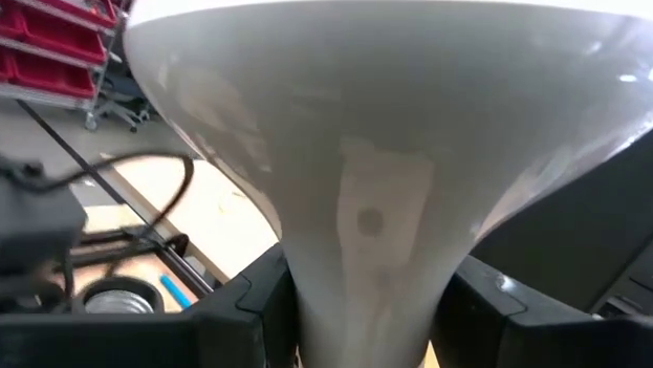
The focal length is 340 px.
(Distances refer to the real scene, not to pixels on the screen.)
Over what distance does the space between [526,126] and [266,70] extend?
0.132ft

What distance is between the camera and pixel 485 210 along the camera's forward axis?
0.061 meters

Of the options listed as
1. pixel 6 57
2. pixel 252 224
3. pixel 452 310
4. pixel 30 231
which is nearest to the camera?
pixel 452 310

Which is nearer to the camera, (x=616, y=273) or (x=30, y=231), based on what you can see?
(x=30, y=231)

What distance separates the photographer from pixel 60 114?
296.2cm

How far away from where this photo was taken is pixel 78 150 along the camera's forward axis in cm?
255.4

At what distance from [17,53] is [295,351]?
3535 millimetres

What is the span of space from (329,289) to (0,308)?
28.9 centimetres

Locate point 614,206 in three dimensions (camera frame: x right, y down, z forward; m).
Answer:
(0.943, 0.072, 1.086)

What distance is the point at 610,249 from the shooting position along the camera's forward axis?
110.7 centimetres

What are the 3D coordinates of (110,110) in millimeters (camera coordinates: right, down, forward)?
(-2116, -720, 3261)

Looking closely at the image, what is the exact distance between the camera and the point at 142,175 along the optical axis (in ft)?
3.101

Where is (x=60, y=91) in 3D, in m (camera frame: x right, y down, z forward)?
(-2.222, -0.771, 2.768)

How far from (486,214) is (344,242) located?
0.027m

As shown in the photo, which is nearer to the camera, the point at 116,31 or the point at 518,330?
the point at 518,330

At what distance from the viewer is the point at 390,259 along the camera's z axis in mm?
64

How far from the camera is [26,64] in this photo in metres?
2.591

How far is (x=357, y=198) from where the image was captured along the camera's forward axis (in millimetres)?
58

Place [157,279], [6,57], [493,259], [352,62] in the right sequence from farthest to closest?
1. [6,57]
2. [493,259]
3. [157,279]
4. [352,62]

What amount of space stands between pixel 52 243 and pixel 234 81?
0.255 meters

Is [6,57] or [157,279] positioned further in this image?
[6,57]

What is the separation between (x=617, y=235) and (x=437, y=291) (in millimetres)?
1397

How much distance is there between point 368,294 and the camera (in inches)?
2.72
